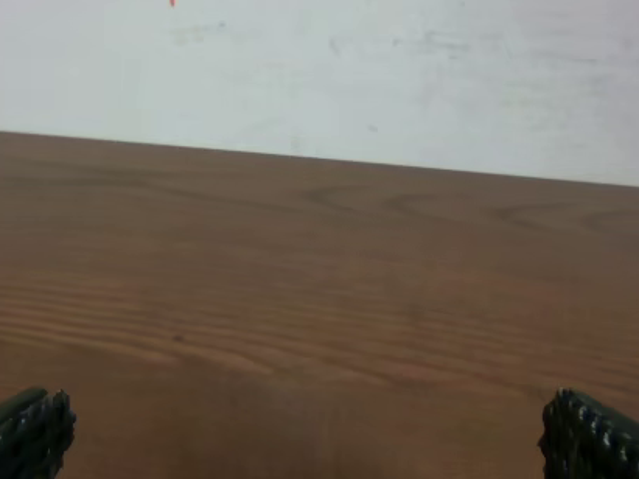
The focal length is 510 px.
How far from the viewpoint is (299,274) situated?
0.411 meters

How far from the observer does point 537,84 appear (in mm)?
563

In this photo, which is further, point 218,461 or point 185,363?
point 185,363

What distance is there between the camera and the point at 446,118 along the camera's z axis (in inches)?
23.16

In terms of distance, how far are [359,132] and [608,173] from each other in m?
0.302

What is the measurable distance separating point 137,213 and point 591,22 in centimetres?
50.1

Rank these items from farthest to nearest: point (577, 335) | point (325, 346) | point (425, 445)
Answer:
point (577, 335), point (325, 346), point (425, 445)

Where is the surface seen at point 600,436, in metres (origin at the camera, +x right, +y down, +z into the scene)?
(0.045, 0.031, 0.081)

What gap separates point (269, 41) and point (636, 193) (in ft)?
1.523

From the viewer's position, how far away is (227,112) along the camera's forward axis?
0.600 metres

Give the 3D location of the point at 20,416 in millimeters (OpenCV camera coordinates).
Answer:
(-50, 30, 83)

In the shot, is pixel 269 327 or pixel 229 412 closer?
pixel 229 412

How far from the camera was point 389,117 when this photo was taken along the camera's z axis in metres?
0.591

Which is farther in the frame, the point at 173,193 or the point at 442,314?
the point at 173,193

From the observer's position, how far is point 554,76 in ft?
1.829

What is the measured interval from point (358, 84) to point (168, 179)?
0.777 ft

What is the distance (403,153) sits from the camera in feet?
2.010

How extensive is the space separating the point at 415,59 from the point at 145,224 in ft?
1.106

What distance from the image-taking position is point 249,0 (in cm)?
53.7

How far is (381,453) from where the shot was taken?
0.275 meters

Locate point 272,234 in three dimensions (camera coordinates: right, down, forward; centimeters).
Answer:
(-4.3, -0.5, 46.4)

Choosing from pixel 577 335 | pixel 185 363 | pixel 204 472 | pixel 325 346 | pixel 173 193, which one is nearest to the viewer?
pixel 204 472

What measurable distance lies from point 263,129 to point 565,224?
35.1 centimetres
